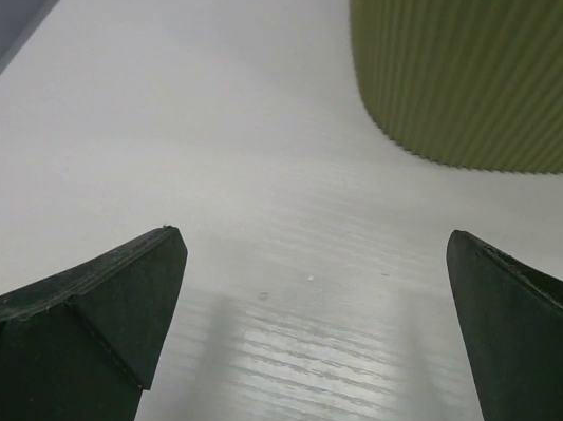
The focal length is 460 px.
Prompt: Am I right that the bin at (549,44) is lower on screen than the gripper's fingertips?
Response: No.

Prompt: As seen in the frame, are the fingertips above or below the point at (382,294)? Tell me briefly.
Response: In the frame, the fingertips are above the point at (382,294).

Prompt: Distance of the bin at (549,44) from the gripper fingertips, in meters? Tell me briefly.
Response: The distance from the fingertips to the bin at (549,44) is 0.098 m.

